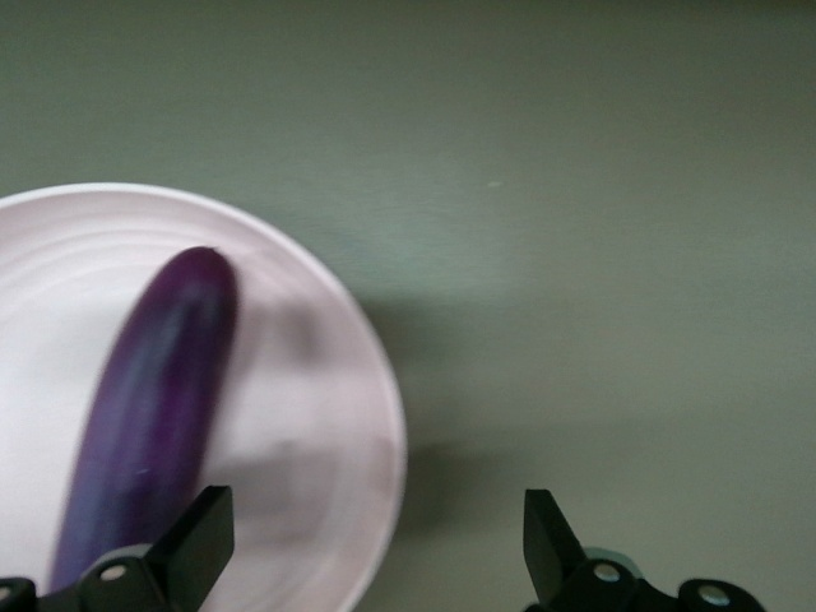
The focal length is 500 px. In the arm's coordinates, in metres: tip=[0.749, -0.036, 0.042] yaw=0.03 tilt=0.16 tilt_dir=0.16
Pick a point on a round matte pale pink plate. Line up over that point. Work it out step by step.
Round matte pale pink plate: pixel (307, 446)
Where the gripper would land: (374, 469)
Offset right in the image ≈ -0.026 m
Offset up in the image ≈ 0.007 m
Image right, in the arm's axes = (cos(yaw), sin(yaw)) = (cos(0.03), sin(0.03)) = (1.000, 0.030)
Image up, in the arm's axes = (-sin(yaw), cos(yaw)) = (-0.030, 1.000)
Move = offset right × image right + offset up × image up = -0.026 × (1.000, 0.030) + 0.007 × (-0.030, 1.000) = (-0.026, 0.006) m
Goal = tip + move = (0.749, -0.036) + (-0.026, 0.006) = (0.723, -0.030) m
Distance to move = √((-0.026)² + 0.006²) = 0.027 m
Lined up before moving (within 0.02 m)? 0.027 ≥ 0.02, so no
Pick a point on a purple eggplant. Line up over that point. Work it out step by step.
Purple eggplant: pixel (143, 449)
Where the gripper would land: (374, 469)
Offset right in the image ≈ -0.072 m
Offset up in the image ≈ 0.022 m
Image right, in the arm's axes = (cos(yaw), sin(yaw)) = (cos(0.03), sin(0.03)) = (1.000, 0.030)
Image up, in the arm's axes = (-sin(yaw), cos(yaw)) = (-0.030, 1.000)
Move = offset right × image right + offset up × image up = -0.072 × (1.000, 0.030) + 0.022 × (-0.030, 1.000) = (-0.073, 0.020) m
Goal = tip + move = (0.749, -0.036) + (-0.073, 0.020) = (0.676, -0.016) m
Distance to move = √((-0.073)² + 0.020²) = 0.076 m
Lined up before moving (within 0.02 m)? 0.076 ≥ 0.02, so no
